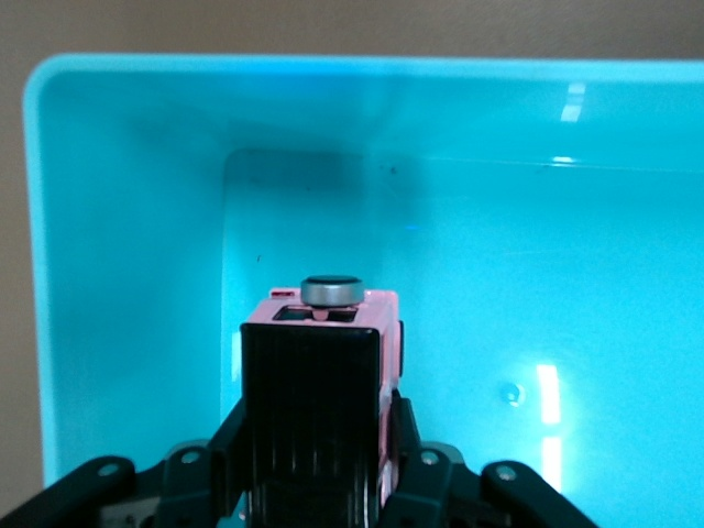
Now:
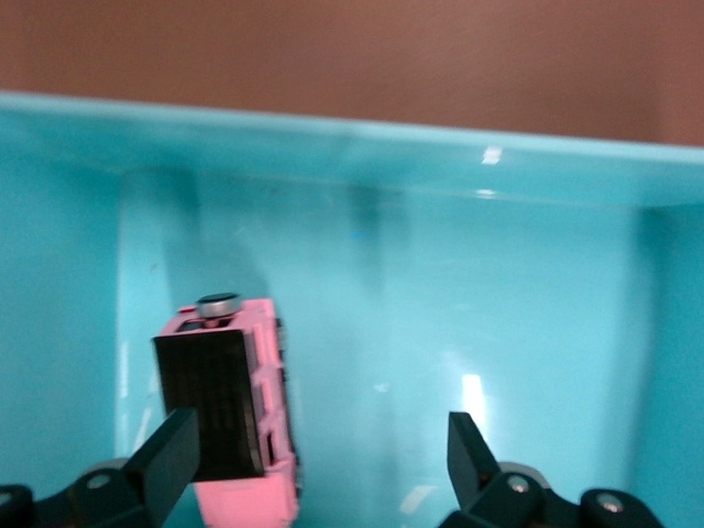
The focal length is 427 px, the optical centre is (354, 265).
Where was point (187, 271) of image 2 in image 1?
[295, 263]
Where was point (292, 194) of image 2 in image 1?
[414, 174]
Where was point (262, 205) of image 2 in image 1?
[379, 187]
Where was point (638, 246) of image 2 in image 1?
out of view
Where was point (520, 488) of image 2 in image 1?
on the gripper
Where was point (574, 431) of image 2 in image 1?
out of view
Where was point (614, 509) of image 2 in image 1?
on the gripper
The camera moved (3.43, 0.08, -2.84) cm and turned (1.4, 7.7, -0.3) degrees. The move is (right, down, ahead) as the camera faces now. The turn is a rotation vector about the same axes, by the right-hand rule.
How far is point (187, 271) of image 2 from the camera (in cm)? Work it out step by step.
Match in image 1: (295, 263)
Lens distortion: small
With the camera's turn undone = (295, 263) rotated by (-1.4, -7.7, 0.3) degrees = (235, 273)
Shift in x = 235 - 187 = 48 px
Pixels from centre = 235 - 354 = -119 px
Depth = (focal length · move right - pixels from centre · move ahead) / shift = (427 · 3.43 - (-119) · (-2.84)) / 48 = (1464.61 - 337.96) / 48 = 1126.65 / 48 = 23.5 cm
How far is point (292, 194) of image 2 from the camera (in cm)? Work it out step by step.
Match in image 1: (414, 174)
Lens distortion: small
With the camera's turn undone = (414, 174) rotated by (-1.4, -7.7, 0.3) degrees = (357, 186)
Shift in x = 357 - 292 = 65 px
Pixels from centre = 357 - 354 = 3 px
Depth = (focal length · move right - pixels from centre · move ahead) / shift = (427 · 3.43 - 3 · (-2.84)) / 65 = (1464.61 - (-8.52)) / 65 = 1473.13 / 65 = 22.7 cm
